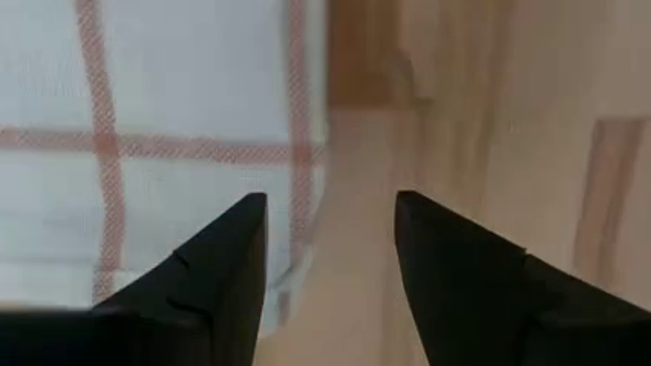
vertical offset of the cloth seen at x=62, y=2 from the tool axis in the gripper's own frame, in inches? Move the gripper 1.7 inches up.
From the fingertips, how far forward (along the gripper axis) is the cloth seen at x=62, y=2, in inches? Roughly 1.7 inches.
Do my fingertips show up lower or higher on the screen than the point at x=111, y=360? In the picture, the fingertips appear higher than the point at x=111, y=360.
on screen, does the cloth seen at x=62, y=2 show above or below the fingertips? The cloth seen at x=62, y=2 appears above the fingertips in the photo.
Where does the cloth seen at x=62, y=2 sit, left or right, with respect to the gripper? The cloth seen at x=62, y=2? left.
